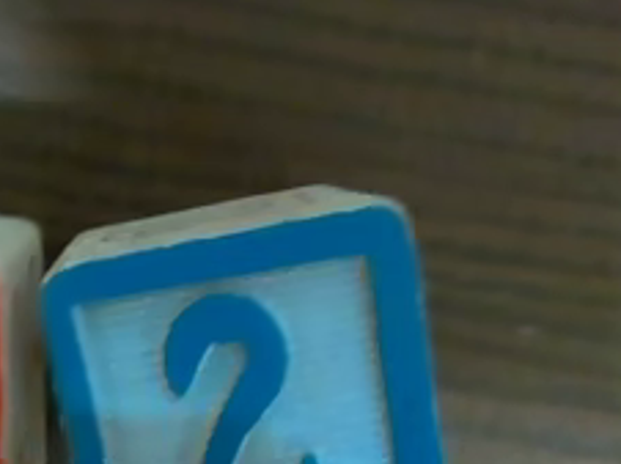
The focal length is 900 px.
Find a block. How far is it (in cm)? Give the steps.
Pixel: (234, 319)
Edges: (68, 430), (429, 358)
Span in pixels = √((429 − 68)² + (430 − 358)²) = 368 px
Actual span ≈ 3.0 cm
Distance from the camera = focal length × actual span / span in pixels = 900 × 3.0 / 368 = 7.3 cm
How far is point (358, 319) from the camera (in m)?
0.07
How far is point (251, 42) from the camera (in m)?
0.10
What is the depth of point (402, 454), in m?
0.07
